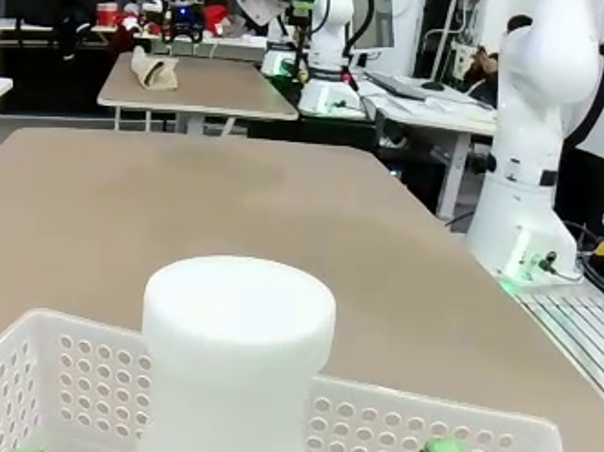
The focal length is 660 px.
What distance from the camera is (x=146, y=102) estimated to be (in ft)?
6.13

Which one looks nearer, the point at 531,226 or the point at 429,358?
the point at 429,358

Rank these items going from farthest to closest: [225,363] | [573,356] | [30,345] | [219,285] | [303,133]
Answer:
1. [303,133]
2. [573,356]
3. [30,345]
4. [219,285]
5. [225,363]

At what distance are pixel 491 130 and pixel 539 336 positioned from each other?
1.68 meters

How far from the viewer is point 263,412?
163mm

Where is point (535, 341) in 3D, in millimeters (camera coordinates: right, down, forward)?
(208, 99, 553)

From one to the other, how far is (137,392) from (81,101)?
186.96 inches

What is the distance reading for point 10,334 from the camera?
314 millimetres

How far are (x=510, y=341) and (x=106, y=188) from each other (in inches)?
19.37

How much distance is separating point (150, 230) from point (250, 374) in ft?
1.74

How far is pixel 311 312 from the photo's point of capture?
0.562ft

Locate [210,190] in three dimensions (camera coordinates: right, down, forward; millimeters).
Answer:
(-112, -45, 813)

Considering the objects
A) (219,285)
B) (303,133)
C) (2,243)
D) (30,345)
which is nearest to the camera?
(219,285)

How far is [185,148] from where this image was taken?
983 millimetres

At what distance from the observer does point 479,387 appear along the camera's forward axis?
1.541ft

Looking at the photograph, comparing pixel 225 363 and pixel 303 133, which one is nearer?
pixel 225 363

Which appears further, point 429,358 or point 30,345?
point 429,358

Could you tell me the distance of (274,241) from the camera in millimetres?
683

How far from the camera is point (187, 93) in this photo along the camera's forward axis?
207.7 centimetres

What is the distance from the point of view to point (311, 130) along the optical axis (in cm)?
206.1

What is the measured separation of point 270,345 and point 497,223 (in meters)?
0.89

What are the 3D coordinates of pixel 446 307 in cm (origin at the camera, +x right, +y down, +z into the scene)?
(13.3, 7.3, 59.4)

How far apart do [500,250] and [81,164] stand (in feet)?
2.08
